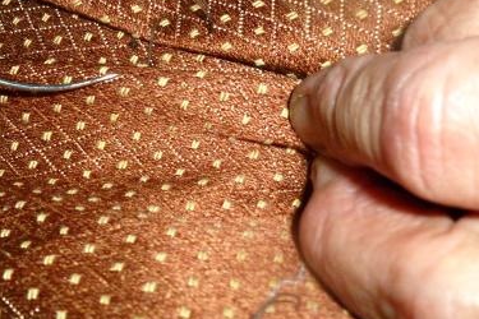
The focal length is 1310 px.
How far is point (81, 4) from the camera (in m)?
0.199
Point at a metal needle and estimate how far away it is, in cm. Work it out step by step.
Pixel: (53, 87)
Edge pixels: (0, 88), (119, 75)
Span in the image = √((119 − 0)² + (88 − 75)²) = 120 px
Physical span ≈ 1.8 cm
Distance from the camera = focal length × physical span ÷ span in the image = 1310 × 1.8 ÷ 120 = 19.6 cm
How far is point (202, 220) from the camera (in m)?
0.178
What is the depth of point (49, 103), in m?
0.197
